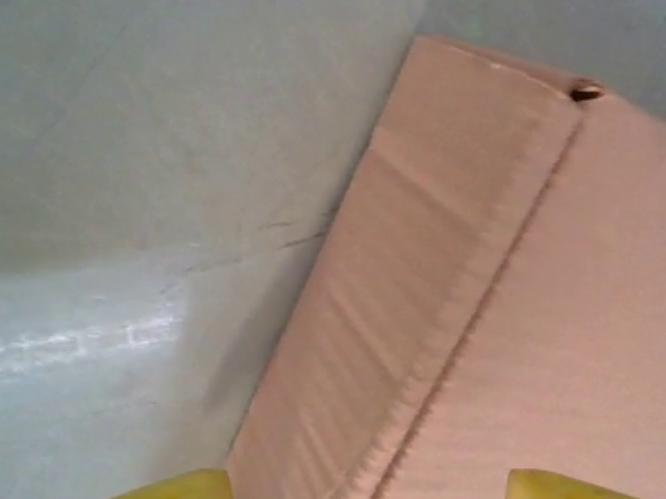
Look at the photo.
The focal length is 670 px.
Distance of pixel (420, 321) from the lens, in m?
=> about 0.100 meters
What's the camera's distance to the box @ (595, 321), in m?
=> about 0.109 meters
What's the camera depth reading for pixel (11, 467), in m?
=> about 0.124 meters
